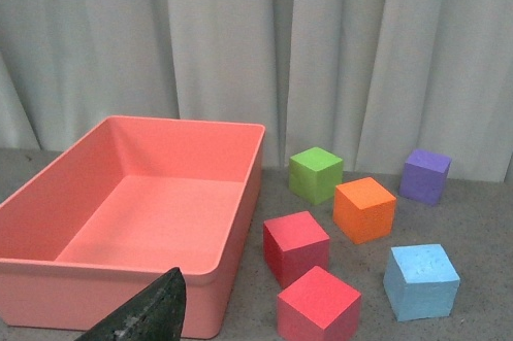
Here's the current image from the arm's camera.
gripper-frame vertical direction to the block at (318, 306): down
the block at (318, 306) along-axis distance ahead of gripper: 8.3 inches
